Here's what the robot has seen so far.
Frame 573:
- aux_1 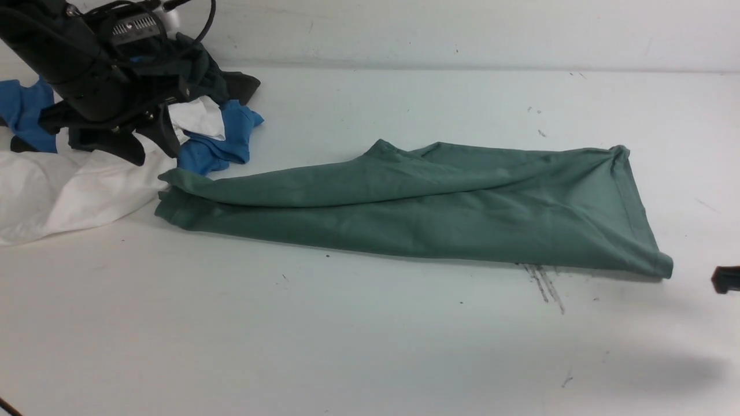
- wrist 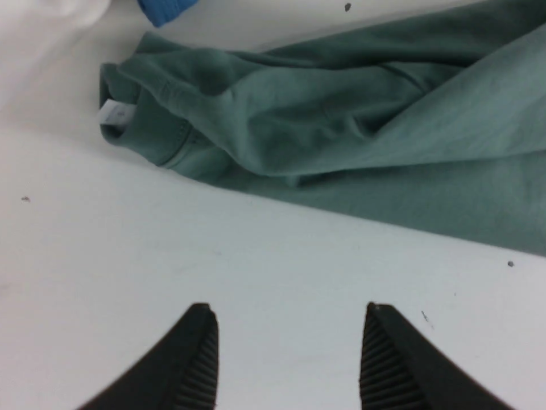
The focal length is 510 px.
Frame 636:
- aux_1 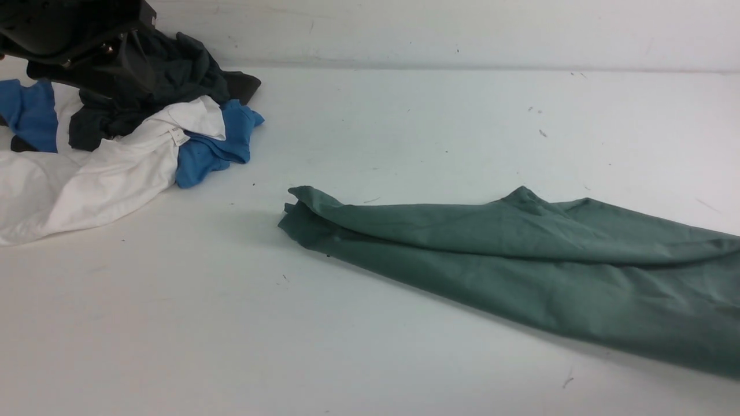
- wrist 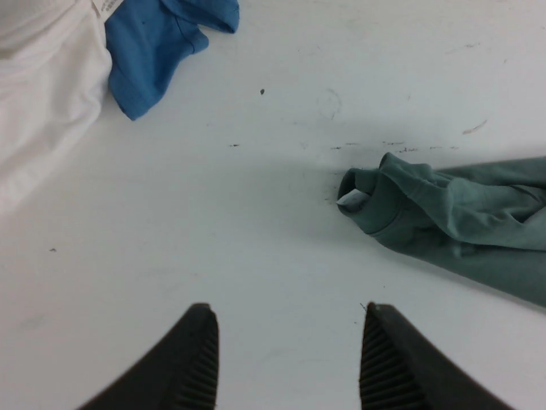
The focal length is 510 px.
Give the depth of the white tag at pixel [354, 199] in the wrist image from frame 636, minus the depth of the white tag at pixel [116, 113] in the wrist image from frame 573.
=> 13.8 cm
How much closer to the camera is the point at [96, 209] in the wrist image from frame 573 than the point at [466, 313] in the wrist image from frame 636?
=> 14.1 cm
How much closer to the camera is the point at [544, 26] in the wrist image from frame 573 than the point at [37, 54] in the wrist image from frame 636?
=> 4.1 cm
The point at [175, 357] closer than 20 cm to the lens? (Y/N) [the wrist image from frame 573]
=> Y
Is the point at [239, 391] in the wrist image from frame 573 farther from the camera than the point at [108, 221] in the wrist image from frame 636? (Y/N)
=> N
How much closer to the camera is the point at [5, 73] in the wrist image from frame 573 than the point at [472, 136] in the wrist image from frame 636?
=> 18.4 cm
